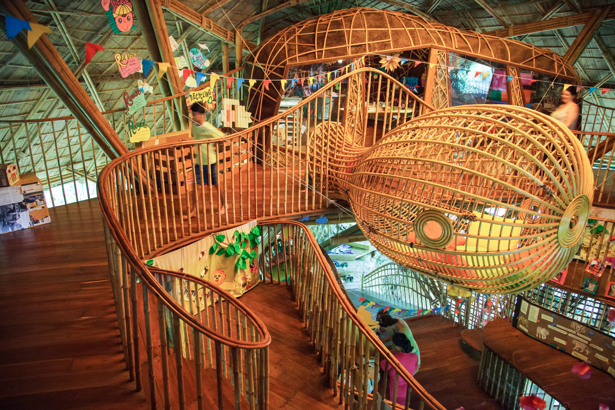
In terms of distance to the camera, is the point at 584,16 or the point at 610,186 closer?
the point at 610,186

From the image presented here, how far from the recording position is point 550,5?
8.08 meters

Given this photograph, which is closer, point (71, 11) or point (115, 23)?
point (115, 23)

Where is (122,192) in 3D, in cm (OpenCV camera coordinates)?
(-152, -10, 311)

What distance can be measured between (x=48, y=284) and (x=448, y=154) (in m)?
3.15

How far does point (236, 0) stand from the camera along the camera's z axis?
27.9ft

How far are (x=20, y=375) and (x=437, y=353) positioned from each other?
407 cm

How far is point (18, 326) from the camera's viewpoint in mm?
2279

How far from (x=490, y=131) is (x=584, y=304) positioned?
2.16 m

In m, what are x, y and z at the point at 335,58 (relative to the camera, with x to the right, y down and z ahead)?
(0.47, -2.44, 6.27)

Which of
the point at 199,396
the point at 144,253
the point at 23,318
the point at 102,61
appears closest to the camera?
the point at 199,396

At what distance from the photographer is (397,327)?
3617 millimetres

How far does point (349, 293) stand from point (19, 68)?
26.2 ft

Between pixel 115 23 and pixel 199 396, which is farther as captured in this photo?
pixel 115 23

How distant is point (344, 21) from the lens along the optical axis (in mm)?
6508

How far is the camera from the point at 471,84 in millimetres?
6613

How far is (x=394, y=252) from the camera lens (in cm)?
302

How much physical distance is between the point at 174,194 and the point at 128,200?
997 millimetres

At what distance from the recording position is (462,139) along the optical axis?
307 cm

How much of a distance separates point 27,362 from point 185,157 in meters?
3.04

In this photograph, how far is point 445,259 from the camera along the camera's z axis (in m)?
2.65

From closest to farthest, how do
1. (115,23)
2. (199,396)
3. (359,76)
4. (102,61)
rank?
1. (199,396)
2. (115,23)
3. (359,76)
4. (102,61)

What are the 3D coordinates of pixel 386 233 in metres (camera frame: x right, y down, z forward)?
(0.63, 0.22, 3.00)
